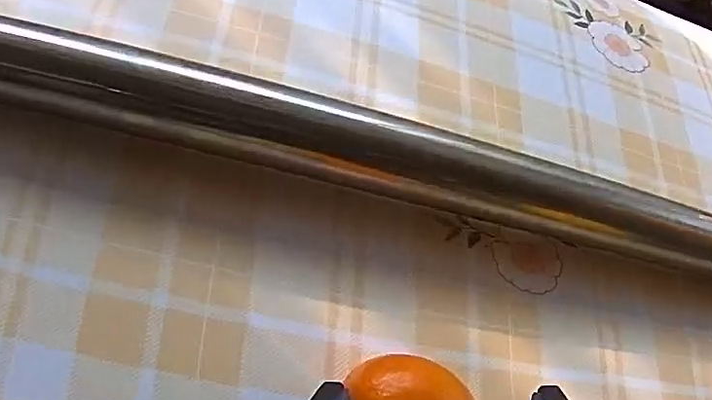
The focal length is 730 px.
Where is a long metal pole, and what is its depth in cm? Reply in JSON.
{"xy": [52, 69], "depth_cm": 19.7}
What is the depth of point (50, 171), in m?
0.20
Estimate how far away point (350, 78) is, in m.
0.28
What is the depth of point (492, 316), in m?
0.25
